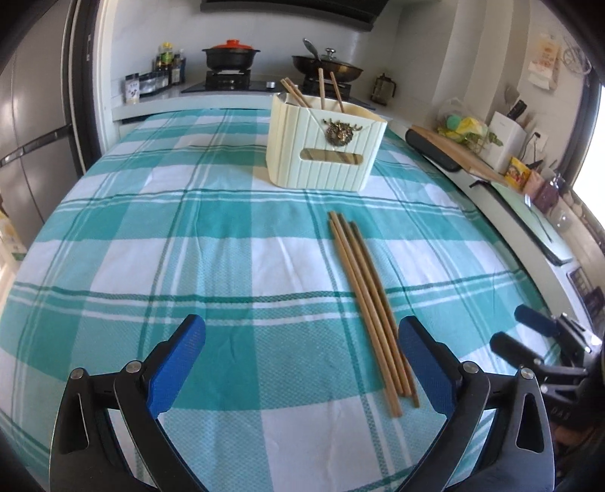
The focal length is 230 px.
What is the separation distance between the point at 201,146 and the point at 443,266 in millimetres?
482

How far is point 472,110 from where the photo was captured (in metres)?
0.698

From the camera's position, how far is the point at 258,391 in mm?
145

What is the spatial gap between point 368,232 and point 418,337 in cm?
22.2

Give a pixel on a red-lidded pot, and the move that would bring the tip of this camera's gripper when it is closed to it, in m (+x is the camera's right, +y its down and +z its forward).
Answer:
(231, 57), offset (-0.275, -0.800, 0.529)

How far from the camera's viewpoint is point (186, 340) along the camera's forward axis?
0.293 feet

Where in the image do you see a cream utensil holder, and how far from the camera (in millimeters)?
(325, 148), 301 millimeters

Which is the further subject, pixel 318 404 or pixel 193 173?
pixel 193 173

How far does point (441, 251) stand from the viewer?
30.1 centimetres

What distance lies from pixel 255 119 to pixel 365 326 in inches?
24.25

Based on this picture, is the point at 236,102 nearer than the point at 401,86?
Yes

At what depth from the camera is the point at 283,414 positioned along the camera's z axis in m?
0.134

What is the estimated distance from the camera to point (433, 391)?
0.068 metres

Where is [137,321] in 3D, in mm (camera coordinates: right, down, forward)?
(-142, 62, 160)

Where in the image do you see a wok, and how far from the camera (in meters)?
(327, 68), 0.718 meters

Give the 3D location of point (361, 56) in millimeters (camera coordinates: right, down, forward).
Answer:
(346, -1101, 957)

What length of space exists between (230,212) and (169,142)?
311 mm

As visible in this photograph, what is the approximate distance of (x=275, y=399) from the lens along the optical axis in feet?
0.467

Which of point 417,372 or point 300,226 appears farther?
point 300,226

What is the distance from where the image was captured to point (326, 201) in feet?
1.088
